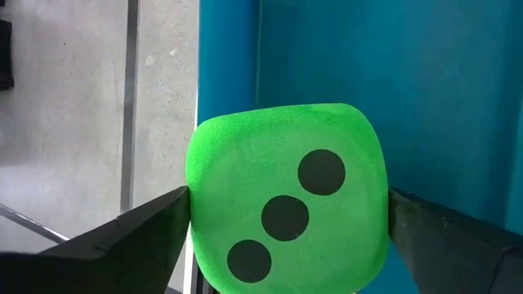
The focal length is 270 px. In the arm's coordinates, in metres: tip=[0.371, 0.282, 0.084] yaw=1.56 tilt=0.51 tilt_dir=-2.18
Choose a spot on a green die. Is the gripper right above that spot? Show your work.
Green die: pixel (286, 175)
Where the gripper would land: (288, 195)
Offset right in the image ≈ 0.003 m
Offset up in the image ≈ 0.010 m
Image right, in the arm's axes = (cos(yaw), sin(yaw)) = (cos(1.56), sin(1.56)) = (0.011, 1.000)
Image up, in the arm's axes = (-sin(yaw), cos(yaw)) = (-1.000, 0.011)
Move = offset right × image right + offset up × image up = 0.003 × (0.011, 1.000) + 0.010 × (-1.000, 0.011) = (-0.010, 0.003) m
New position = tip + move = (0.371, 0.282) + (-0.010, 0.003) = (0.361, 0.285) m
Length of the move = √((-0.010)² + 0.003²) = 0.010 m
Lined up (within 0.02 m)? 0.010 < 0.02, so yes
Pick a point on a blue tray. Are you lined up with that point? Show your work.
Blue tray: pixel (417, 60)
Where the gripper would land: (288, 195)
Offset right in the image ≈ 0.053 m
Offset up in the image ≈ 0.072 m
Image right, in the arm's axes = (cos(yaw), sin(yaw)) = (cos(1.56), sin(1.56)) = (0.011, 1.000)
Image up, in the arm's axes = (-sin(yaw), cos(yaw)) = (-1.000, 0.011)
Move = offset right × image right + offset up × image up = 0.053 × (0.011, 1.000) + 0.072 × (-1.000, 0.011) = (-0.071, 0.054) m
New position = tip + move = (0.371, 0.282) + (-0.071, 0.054) = (0.300, 0.336) m
Length of the move = √((-0.071)² + 0.054²) = 0.089 m
Lined up (within 0.02 m)? 0.089 ≥ 0.02, so no
